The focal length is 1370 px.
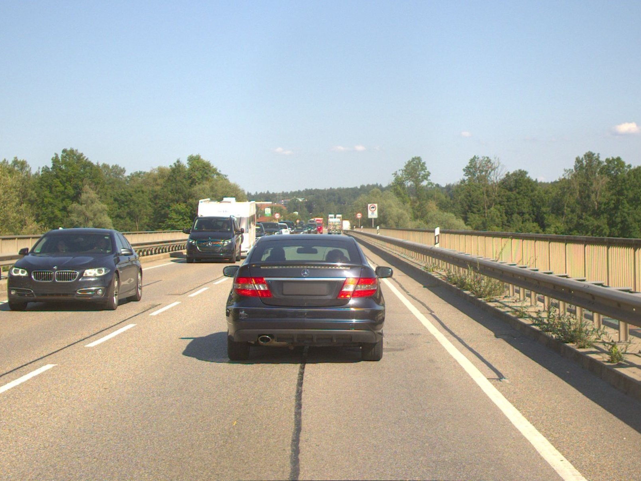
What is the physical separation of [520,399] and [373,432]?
2.36 metres

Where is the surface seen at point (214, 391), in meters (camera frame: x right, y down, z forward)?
(-1.00, 1.41, 12.93)

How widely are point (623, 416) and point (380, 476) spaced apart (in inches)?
132

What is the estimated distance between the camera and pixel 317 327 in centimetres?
1364

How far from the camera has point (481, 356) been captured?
16.4 meters

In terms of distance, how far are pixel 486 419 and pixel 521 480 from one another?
2742 millimetres

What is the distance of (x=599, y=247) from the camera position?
2264cm

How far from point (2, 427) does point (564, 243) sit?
682 inches

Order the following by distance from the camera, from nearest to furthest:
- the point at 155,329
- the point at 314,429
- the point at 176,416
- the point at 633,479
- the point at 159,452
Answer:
the point at 633,479 → the point at 159,452 → the point at 314,429 → the point at 176,416 → the point at 155,329

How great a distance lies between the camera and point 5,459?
913 cm

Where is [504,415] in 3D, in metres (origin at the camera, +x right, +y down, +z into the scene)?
(1.50, 1.41, 11.17)

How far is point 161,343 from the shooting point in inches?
718

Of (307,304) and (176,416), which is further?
(307,304)

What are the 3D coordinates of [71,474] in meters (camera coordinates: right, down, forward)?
(-1.59, 1.48, 8.76)

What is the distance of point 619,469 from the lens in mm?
8764

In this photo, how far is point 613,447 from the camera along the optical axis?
31.4ft

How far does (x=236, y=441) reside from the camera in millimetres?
9992

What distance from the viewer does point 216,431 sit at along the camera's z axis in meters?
10.4

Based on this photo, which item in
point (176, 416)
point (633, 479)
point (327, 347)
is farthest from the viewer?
point (327, 347)

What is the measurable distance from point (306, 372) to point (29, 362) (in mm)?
3371

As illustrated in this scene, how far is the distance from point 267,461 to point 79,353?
8.01 metres

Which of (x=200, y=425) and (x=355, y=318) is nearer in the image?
(x=200, y=425)

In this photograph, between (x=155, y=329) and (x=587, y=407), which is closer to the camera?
(x=587, y=407)
